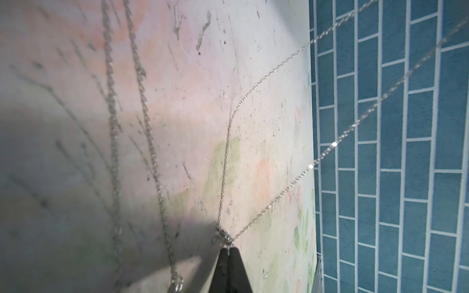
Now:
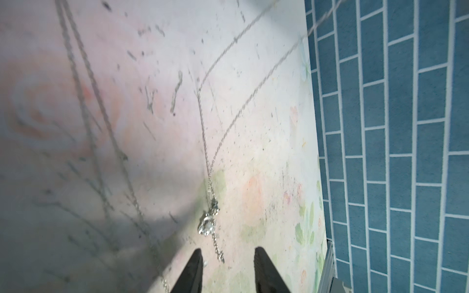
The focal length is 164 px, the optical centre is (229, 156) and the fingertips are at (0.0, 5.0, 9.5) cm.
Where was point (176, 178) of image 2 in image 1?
[195, 126]
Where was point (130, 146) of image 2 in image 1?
[151, 62]
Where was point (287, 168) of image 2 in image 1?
[291, 165]
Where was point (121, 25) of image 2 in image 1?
out of view
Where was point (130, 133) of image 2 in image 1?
[153, 48]
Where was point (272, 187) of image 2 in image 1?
[278, 178]
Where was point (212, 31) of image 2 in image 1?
out of view
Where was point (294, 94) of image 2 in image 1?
[299, 95]
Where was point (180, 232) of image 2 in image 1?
[192, 191]
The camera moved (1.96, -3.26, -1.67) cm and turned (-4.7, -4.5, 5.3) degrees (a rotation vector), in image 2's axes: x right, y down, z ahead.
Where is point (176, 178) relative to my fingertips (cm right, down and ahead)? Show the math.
Match in image 1: (195, 126)
Lens distortion: small
With the camera's turn undone = (195, 126) rotated by (4.7, 4.5, -5.3) degrees = (205, 115)
Disparity in y = 115 - 178 = -63 px
Pixels from centre = 115 - 156 = -41 px
Depth = (focal length × move down - pixels from centre × move ahead) / disparity = (164 × (-3.26) - (-41) × (-1.67)) / (-63) = (-534.64 - 68.47) / (-63) = -603.11 / (-63) = 9.6 cm
Right of the camera = (x - centre x) × depth / focal length = (176 - 229) × 9.6 / 164 = -3.1 cm
Down from the camera = (y - centre y) × depth / focal length = (178 - 156) × 9.6 / 164 = 1.3 cm
Offset = (right, down, depth) - fingertips = (-3.1, 1.3, 9.6) - (0.0, 5.0, 9.5) = (-3.1, -3.7, 0.1) cm
Between the fingers? no
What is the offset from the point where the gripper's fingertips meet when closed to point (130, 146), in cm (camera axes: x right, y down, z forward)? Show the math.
Match in image 1: (151, 62)
Lens distortion: small
With the camera's turn undone = (151, 62) rotated by (4.7, 4.5, -5.3) degrees = (154, 54)
Disparity in y = 54 - 146 = -92 px
Pixels from centre = 54 - 156 = -102 px
Depth = (focal length × move down - pixels from centre × move ahead) / disparity = (164 × (-3.26) - (-102) × (-1.67)) / (-92) = (-534.64 - 170.34) / (-92) = -704.98 / (-92) = 7.7 cm
Right of the camera = (x - centre x) × depth / focal length = (130 - 229) × 7.7 / 164 = -4.6 cm
Down from the camera = (y - centre y) × depth / focal length = (146 - 156) × 7.7 / 164 = -0.5 cm
Offset = (right, down, depth) - fingertips = (-4.6, -0.5, 7.7) - (0.0, 5.0, 9.5) = (-4.6, -5.5, -1.8) cm
Between the fingers? no
